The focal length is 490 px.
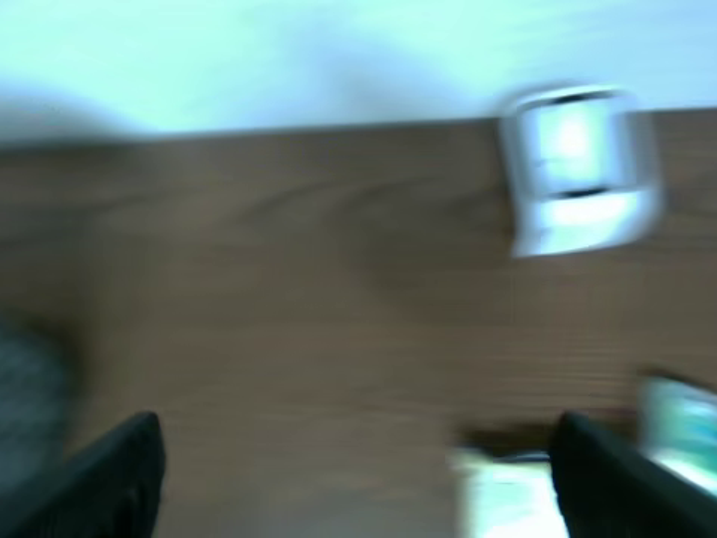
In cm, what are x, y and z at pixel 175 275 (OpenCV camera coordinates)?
(-17.3, 0.6, 45.6)

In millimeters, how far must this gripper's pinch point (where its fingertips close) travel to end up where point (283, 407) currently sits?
330

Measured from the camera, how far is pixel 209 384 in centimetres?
41.8

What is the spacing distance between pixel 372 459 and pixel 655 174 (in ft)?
1.256

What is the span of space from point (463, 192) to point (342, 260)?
5.41 inches

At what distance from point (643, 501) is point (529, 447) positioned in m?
0.358

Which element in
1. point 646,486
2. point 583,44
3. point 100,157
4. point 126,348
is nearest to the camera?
point 646,486

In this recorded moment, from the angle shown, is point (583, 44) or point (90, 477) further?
point (583, 44)

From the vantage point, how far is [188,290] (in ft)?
1.476

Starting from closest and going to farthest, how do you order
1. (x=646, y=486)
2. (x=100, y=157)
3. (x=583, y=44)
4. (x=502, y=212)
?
1. (x=646, y=486)
2. (x=583, y=44)
3. (x=502, y=212)
4. (x=100, y=157)

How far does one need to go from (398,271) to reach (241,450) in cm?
20.6

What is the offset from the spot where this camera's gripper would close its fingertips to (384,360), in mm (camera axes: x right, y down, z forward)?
(25, 45, 325)

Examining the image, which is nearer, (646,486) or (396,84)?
(646,486)

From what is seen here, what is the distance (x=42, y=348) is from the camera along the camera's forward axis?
1.346 ft

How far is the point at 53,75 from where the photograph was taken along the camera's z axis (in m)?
0.419

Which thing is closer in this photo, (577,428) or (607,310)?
(577,428)

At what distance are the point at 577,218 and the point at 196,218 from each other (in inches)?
13.66

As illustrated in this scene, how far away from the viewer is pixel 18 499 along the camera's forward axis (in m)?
0.063

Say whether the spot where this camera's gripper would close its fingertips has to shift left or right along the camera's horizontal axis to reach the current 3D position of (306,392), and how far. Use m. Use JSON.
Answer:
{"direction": "left", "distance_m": 0.042}

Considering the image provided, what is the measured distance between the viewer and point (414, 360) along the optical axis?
16.50 inches

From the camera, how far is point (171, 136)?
1.644 ft

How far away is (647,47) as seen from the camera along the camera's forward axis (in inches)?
15.91

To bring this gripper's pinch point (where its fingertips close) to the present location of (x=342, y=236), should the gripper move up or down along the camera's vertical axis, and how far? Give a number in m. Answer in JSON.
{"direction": "up", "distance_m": 0.064}

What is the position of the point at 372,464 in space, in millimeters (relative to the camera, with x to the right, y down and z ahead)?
(11, 157, 390)

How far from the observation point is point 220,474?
39.1 cm

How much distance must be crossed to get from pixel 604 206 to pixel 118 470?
15.85 inches

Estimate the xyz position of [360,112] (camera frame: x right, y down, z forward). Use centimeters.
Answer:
(0.2, -15.2, 47.4)
